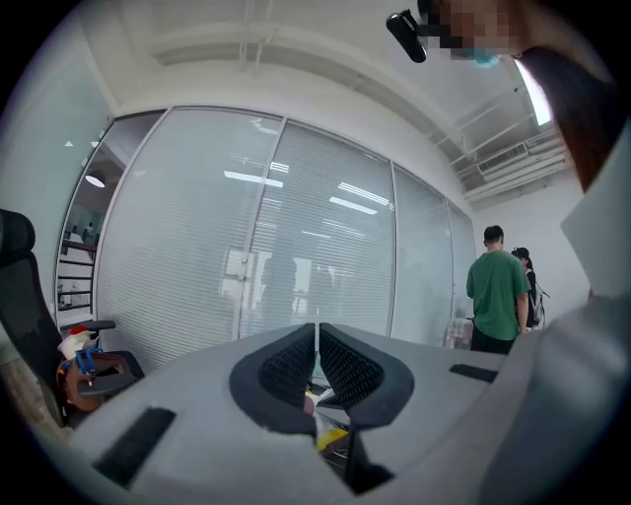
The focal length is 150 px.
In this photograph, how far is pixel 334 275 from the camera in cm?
92.0

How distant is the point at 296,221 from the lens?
89.2cm

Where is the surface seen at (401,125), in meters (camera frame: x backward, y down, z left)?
(-1.536, -1.752, -1.210)

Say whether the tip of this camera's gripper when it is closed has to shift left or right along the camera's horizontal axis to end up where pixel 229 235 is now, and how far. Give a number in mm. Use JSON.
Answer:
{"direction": "left", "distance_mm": 480}

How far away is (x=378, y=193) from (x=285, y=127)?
93.0 cm

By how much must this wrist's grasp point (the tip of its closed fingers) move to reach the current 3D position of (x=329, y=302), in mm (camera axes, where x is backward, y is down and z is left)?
(-774, 265, -82)

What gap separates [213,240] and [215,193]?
0.924ft

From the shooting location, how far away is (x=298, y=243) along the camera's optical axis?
875mm

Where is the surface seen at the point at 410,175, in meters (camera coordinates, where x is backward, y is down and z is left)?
(-1.357, -0.827, -1.040)

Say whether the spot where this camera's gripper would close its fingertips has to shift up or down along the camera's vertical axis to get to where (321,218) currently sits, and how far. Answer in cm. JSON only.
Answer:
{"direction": "up", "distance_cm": 26.3}

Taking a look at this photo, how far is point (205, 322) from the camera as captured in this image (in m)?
0.642

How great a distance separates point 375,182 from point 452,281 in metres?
1.469

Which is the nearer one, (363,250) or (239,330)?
(239,330)

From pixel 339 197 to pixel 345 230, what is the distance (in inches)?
9.56

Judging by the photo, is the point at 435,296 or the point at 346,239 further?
the point at 435,296

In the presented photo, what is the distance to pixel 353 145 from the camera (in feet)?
3.788

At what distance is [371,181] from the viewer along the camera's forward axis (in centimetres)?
114.7

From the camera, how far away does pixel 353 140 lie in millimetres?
1131

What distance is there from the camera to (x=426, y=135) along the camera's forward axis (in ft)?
5.610

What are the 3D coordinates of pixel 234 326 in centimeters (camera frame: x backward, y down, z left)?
(-68.1, 40.5, 42.9)

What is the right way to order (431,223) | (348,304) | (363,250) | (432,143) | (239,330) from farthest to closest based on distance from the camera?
(432,143) → (431,223) → (363,250) → (348,304) → (239,330)

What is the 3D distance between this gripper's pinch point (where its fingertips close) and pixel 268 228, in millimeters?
795

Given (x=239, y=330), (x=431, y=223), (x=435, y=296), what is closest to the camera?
(x=239, y=330)

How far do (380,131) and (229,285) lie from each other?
6.646ft

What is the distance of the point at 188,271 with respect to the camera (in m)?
0.651

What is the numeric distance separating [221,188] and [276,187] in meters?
0.338

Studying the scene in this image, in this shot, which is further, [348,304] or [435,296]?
[435,296]
